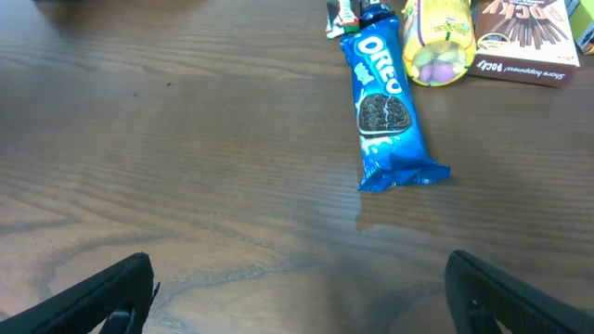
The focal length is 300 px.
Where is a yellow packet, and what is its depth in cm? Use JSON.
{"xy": [440, 44], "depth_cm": 23.6}
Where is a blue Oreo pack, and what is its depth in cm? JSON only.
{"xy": [399, 165], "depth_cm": 19.6}
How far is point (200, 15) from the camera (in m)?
0.399
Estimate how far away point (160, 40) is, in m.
0.377
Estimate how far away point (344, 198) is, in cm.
22.1
